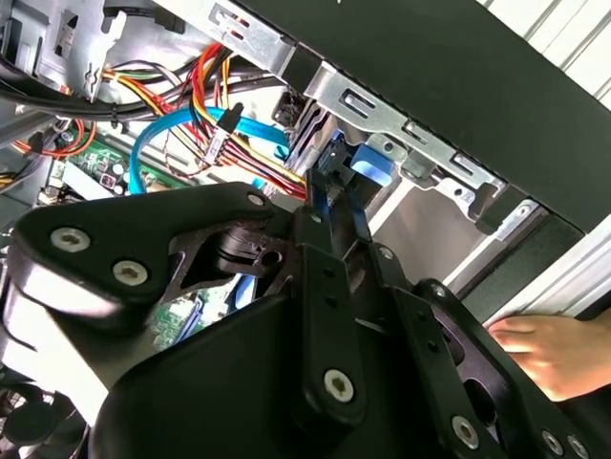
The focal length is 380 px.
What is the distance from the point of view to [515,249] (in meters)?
0.151

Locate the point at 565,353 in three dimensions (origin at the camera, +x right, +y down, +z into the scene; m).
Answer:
(0.268, 0.129, 0.384)

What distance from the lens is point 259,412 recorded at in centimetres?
6.2

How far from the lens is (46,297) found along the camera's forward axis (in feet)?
0.216

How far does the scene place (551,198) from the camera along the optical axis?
13.8 centimetres

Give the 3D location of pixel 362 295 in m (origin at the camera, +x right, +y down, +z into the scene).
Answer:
(0.017, 0.020, 0.113)

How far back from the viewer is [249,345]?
2.87 inches

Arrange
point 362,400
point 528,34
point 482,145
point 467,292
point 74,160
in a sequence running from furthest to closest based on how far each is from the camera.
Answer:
point 74,160 > point 528,34 > point 467,292 > point 482,145 > point 362,400

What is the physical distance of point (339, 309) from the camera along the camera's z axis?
8.2 cm

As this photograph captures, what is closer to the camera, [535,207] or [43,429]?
[535,207]

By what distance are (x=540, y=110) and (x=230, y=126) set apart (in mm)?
107

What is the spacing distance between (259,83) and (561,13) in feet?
0.728

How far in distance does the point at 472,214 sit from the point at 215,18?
0.120 meters

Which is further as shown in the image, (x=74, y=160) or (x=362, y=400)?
(x=74, y=160)

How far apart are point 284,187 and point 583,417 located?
59.3 centimetres

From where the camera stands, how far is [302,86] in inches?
4.85

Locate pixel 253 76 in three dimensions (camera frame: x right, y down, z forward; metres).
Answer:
(-0.029, -0.085, 0.212)

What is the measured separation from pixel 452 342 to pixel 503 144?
6.9 centimetres

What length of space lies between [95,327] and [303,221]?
6.2 cm

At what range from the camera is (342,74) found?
0.394 ft

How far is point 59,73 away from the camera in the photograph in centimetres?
22.2

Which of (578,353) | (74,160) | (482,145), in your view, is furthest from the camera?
(578,353)
